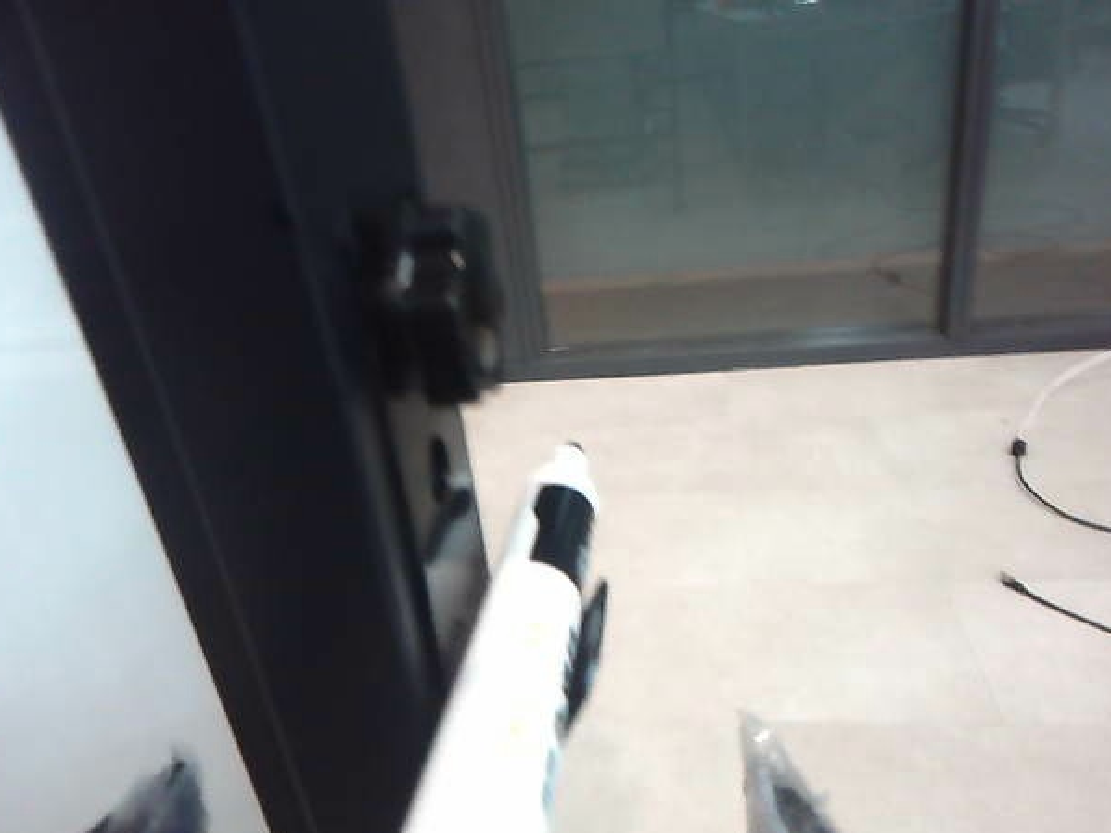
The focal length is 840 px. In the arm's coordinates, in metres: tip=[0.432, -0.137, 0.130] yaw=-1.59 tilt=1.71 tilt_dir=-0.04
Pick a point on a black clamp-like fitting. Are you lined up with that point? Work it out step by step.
Black clamp-like fitting: pixel (433, 299)
Going straight down, the gripper lands at: (471, 770)
Gap right in the image ≈ 0.002 m
Gap up in the image ≈ 0.014 m
Image right, in the arm's axes = (cos(yaw), sin(yaw)) = (cos(-1.59), sin(-1.59)) = (-0.019, -1.000)
Image up, in the arm's axes = (-sin(yaw), cos(yaw)) = (1.000, -0.019)
Move = gap right × image right + gap up × image up = 0.002 × (-0.019, -1.000) + 0.014 × (1.000, -0.019) = (0.014, -0.002) m
Goal = tip + move = (0.432, -0.137) + (0.014, -0.002) = (0.446, -0.139) m
Distance to move = √(0.014² + (-0.002)²) = 0.014 m
Lined up (within 0.02 m)? 0.014 < 0.02, so yes
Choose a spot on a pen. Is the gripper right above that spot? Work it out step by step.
Pen: pixel (507, 704)
Going straight down, the gripper lands at: (471, 770)
Gap right in the image ≈ 0.005 m
Gap up in the image ≈ 0.007 m
Image right, in the arm's axes = (cos(yaw), sin(yaw)) = (cos(-1.59), sin(-1.59)) = (-0.019, -1.000)
Image up, in the arm's axes = (-sin(yaw), cos(yaw)) = (1.000, -0.019)
Move = gap right × image right + gap up × image up = 0.005 × (-0.019, -1.000) + 0.007 × (1.000, -0.019) = (0.007, -0.005) m
Goal = tip + move = (0.432, -0.137) + (0.007, -0.005) = (0.439, -0.142) m
Distance to move = √(0.007² + (-0.005)²) = 0.009 m
Lined up (within 0.02 m)? 0.009 < 0.02, so yes
